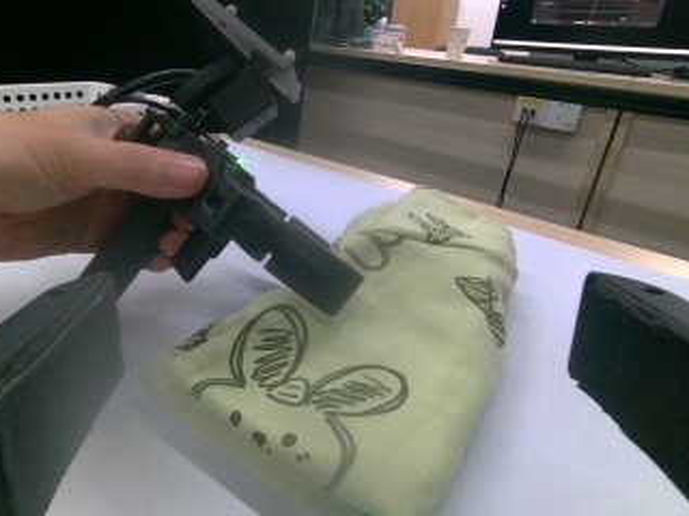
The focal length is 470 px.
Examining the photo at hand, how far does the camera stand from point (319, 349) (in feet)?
0.674

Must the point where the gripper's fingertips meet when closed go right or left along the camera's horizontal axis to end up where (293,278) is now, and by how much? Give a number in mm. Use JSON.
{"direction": "left", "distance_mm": 20}

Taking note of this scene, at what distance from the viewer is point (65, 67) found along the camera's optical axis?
759 mm

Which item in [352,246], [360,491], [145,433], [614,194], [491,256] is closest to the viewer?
[360,491]

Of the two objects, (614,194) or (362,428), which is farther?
(614,194)

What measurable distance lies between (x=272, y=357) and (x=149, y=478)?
2.59 inches

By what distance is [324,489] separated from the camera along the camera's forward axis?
0.152 metres

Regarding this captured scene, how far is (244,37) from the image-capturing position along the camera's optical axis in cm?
21.5

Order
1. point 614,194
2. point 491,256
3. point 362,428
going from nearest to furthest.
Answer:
point 362,428 < point 491,256 < point 614,194

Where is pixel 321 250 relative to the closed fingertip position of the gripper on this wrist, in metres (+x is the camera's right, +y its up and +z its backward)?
(-0.008, 0.010, -0.083)

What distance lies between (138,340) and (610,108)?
1424 mm

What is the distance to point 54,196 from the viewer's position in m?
0.190

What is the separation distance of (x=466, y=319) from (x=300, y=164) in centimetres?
36.5

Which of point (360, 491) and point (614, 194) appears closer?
point (360, 491)

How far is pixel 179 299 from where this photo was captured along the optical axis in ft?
0.923

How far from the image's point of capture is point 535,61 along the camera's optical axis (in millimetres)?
1476

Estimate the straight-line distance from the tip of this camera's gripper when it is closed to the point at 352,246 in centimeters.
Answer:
13.4

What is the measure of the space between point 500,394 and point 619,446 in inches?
2.03

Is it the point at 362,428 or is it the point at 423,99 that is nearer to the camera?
the point at 362,428

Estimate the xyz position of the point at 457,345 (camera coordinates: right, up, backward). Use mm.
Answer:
(50, -40, -217)

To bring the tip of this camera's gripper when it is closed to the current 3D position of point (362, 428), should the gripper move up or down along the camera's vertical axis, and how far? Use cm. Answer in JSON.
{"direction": "down", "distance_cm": 5.5}

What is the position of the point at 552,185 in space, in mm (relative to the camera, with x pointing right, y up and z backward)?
(626, 219, -1480)

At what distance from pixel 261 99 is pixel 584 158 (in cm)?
140.1

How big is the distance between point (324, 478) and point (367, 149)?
5.705 ft

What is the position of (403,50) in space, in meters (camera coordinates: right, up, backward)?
(0.212, 0.759, -1.729)

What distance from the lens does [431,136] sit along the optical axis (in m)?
1.650

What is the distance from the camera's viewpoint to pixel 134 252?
0.747 ft
